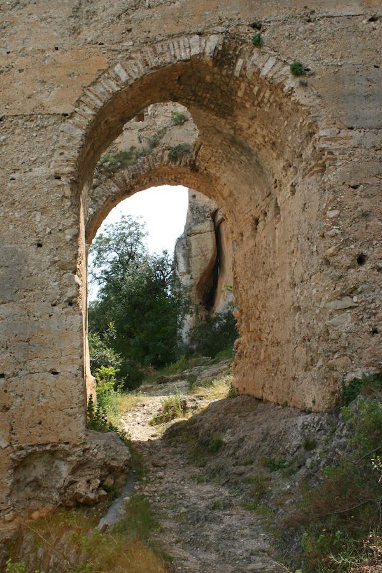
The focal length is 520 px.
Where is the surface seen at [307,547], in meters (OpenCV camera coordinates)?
(0.78, 1.76, 3.48)

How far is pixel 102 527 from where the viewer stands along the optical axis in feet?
14.1

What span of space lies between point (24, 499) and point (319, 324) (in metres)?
3.27

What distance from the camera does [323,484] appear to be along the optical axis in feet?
13.5

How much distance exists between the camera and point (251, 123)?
6.15 m

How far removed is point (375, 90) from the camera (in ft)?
17.6

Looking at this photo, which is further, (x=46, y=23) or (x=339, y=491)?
(x=46, y=23)

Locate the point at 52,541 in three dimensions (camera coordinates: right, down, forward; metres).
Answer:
(-1.15, 2.12, 4.30)

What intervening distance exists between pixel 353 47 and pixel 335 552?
4.85 metres

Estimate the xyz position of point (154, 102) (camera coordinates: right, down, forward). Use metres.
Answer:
(-0.44, -2.19, 6.18)

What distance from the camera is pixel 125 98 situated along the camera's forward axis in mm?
5625

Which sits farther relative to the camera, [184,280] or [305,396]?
[184,280]

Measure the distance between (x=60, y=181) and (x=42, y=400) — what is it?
217cm

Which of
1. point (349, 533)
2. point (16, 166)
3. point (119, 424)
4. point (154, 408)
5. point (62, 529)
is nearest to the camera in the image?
point (349, 533)

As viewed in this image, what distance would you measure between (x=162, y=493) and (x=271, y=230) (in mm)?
3500

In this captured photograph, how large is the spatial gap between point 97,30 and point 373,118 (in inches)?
121

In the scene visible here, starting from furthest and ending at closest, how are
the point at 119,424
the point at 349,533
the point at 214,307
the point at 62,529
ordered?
the point at 214,307 > the point at 119,424 > the point at 62,529 > the point at 349,533

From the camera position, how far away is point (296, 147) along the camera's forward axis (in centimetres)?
571

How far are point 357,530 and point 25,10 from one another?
591 centimetres

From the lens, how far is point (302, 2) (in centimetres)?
565

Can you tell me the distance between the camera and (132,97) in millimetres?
5691

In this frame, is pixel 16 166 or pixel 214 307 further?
pixel 214 307

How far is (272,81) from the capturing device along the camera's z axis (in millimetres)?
5402
